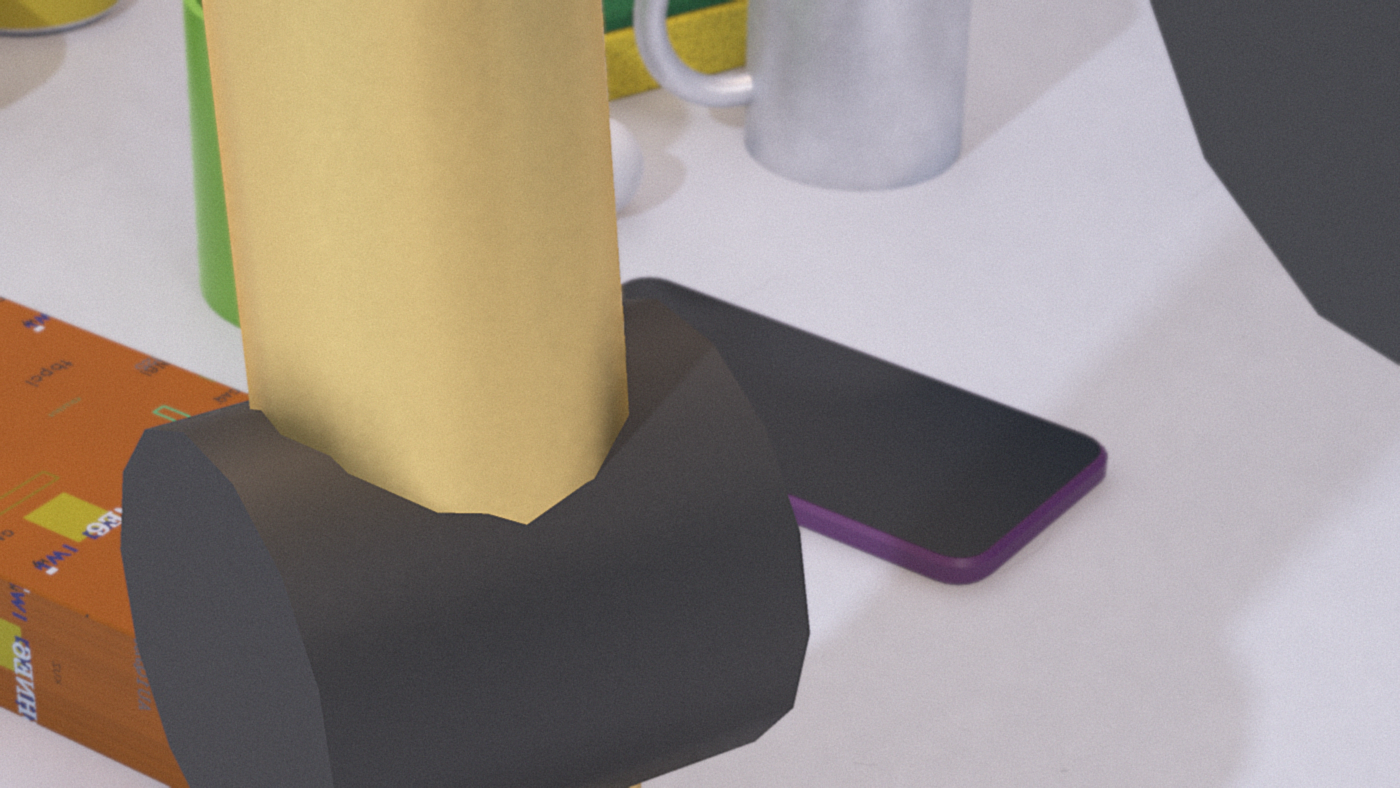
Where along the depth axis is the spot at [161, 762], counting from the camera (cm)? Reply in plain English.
About 76.5 cm from the camera.
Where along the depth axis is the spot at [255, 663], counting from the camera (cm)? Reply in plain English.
About 57.5 cm from the camera.
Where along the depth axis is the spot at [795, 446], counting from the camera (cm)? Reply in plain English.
About 88.8 cm from the camera.
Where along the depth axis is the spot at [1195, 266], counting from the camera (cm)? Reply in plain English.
About 99.7 cm from the camera.
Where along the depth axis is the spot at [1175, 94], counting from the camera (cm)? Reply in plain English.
About 109.9 cm from the camera.
